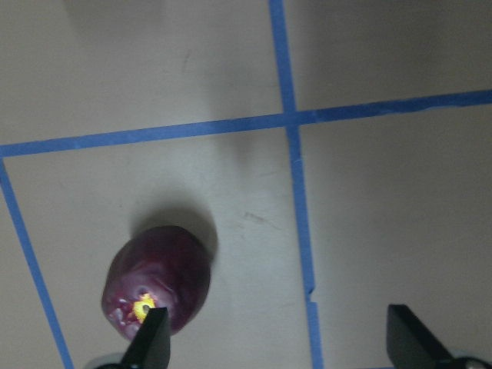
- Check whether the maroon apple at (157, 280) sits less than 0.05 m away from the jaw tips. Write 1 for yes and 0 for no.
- 0
